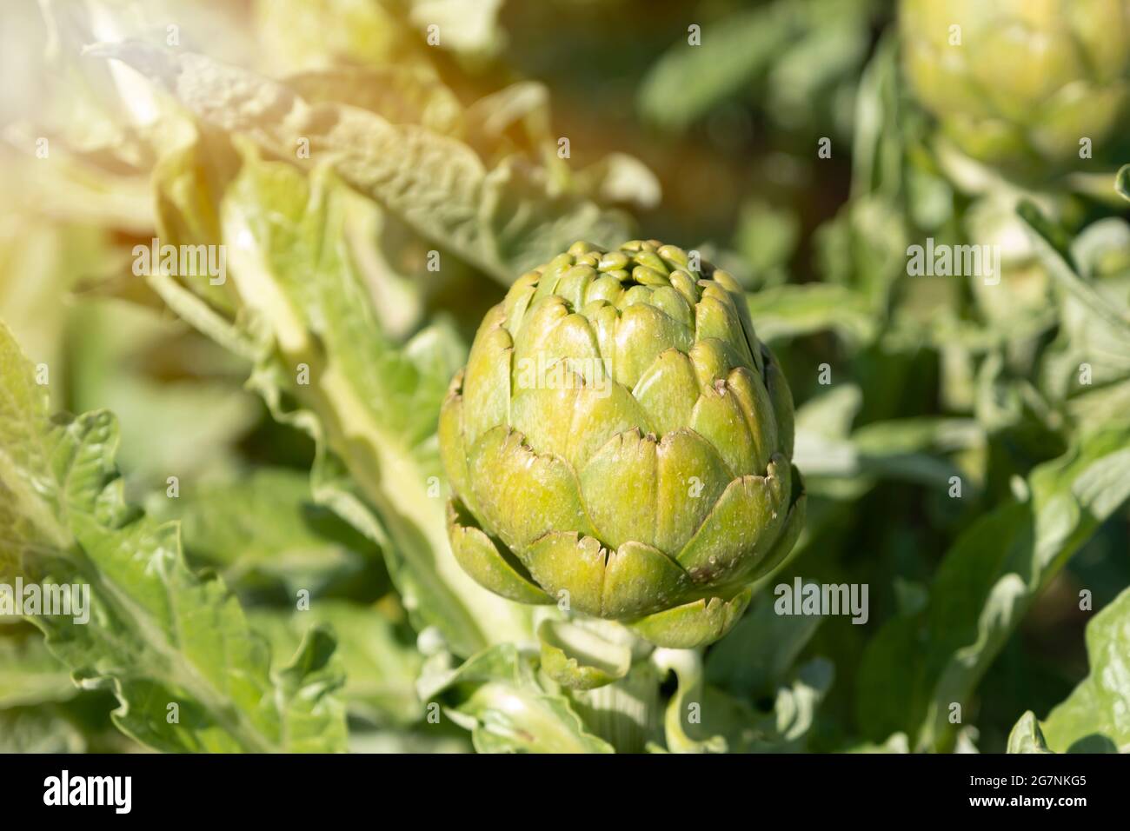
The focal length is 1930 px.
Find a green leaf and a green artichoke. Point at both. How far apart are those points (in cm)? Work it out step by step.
Green leaf: pixel (390, 164), depth ≈ 57.3 cm
Green artichoke: pixel (622, 443), depth ≈ 44.6 cm
Difference in the image plane ≈ 10.4 cm
Depth difference = 57.3 − 44.6 = 12.7 cm
Total distance = √(difference in the image plane² + depth difference²) = √(10.4² + 12.7²) = 16.4 cm
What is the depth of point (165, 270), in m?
0.561
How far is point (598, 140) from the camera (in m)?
0.765
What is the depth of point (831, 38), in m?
0.764
